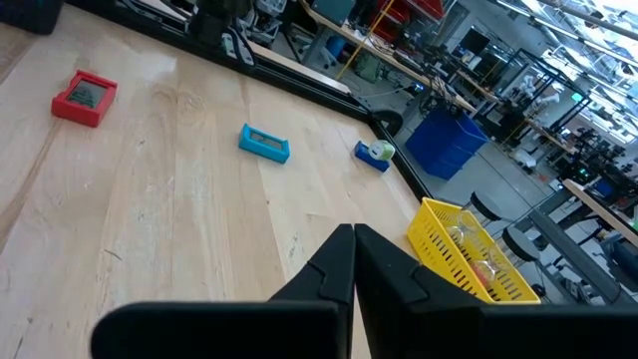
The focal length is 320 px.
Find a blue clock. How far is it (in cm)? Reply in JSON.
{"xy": [257, 143], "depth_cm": 39.1}
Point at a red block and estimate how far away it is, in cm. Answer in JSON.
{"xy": [81, 104], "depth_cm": 28.6}
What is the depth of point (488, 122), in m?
4.740
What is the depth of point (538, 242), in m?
2.517
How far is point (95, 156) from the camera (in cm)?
26.9
